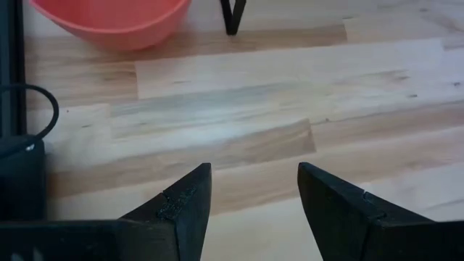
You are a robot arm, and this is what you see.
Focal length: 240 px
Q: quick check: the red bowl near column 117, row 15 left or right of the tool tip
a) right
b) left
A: b)
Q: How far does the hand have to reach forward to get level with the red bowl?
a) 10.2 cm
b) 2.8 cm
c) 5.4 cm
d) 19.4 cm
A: d)
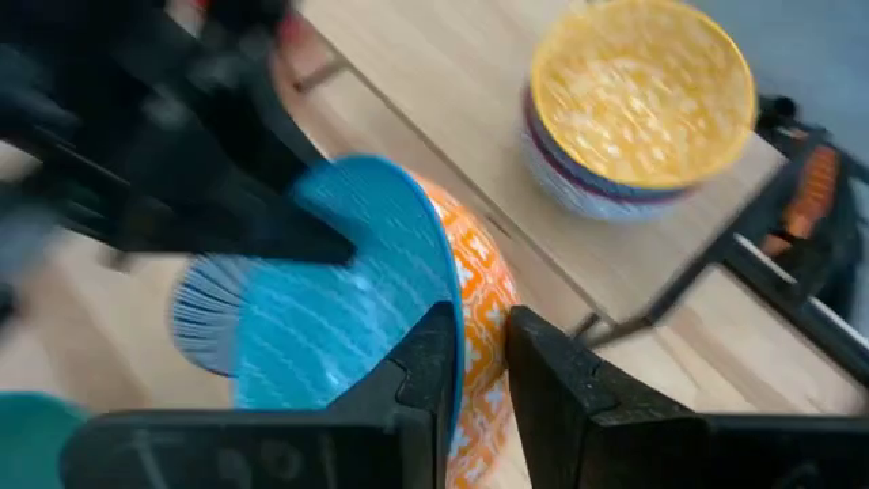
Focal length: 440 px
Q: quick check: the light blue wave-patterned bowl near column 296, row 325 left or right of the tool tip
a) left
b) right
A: a)
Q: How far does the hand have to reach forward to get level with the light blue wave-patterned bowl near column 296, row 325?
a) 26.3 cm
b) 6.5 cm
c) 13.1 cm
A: b)
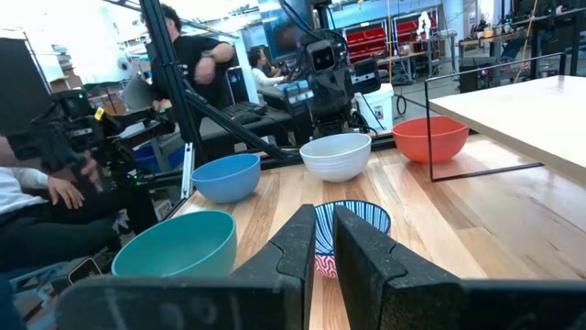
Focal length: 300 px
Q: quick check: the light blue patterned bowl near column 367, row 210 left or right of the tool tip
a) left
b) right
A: b)
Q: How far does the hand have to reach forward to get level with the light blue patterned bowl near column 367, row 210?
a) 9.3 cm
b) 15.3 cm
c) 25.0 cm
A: c)
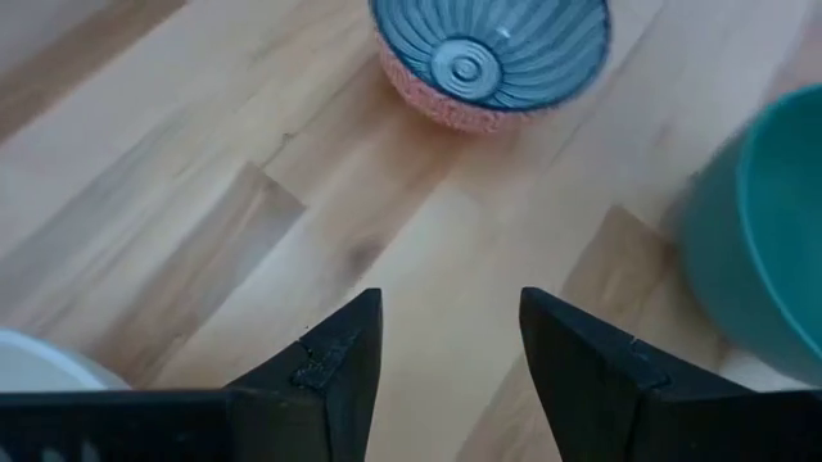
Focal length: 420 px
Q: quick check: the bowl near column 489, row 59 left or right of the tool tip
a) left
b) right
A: b)
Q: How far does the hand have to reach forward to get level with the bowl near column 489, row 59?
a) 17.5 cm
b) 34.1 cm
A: a)
